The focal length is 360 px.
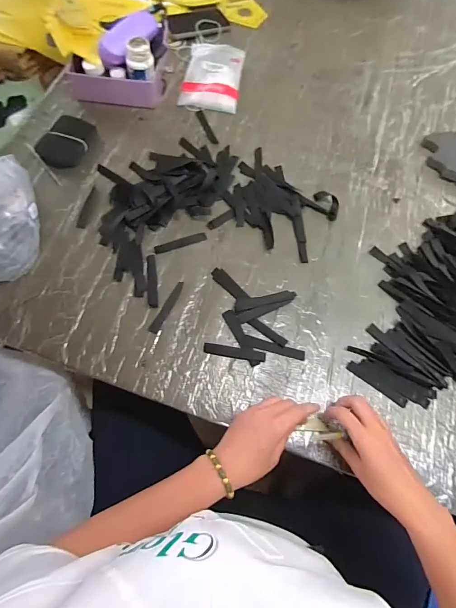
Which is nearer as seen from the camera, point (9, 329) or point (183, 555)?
point (183, 555)

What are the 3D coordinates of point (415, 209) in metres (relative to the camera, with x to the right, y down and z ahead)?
(0.339, -0.171, 0.660)

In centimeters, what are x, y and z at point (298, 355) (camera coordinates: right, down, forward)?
(10.4, 7.6, 54.0)

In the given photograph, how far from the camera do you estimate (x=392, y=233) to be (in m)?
0.64

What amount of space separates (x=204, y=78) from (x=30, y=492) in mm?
803

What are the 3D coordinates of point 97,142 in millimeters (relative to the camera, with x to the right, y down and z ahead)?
(-254, -314, 672)

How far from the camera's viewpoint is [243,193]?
64.7 cm

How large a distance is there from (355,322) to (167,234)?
339 millimetres

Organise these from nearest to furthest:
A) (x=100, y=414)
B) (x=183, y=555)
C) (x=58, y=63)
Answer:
(x=183, y=555) < (x=100, y=414) < (x=58, y=63)

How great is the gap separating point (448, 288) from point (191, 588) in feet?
1.76

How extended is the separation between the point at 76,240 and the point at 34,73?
1.576 feet

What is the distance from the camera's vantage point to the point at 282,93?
2.491ft

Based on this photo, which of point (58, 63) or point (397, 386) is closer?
point (397, 386)

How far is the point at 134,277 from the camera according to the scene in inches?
22.56

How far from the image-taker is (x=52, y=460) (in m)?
0.47

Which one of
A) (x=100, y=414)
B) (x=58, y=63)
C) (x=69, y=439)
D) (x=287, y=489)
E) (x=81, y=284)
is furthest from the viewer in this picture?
(x=287, y=489)

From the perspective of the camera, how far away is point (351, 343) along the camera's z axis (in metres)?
0.55

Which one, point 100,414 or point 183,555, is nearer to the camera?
point 183,555

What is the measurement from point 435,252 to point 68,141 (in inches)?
26.38

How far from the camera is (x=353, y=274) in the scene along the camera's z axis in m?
0.60

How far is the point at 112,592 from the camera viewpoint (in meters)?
0.23

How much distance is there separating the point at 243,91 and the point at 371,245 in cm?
43.4

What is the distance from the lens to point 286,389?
52.3 cm
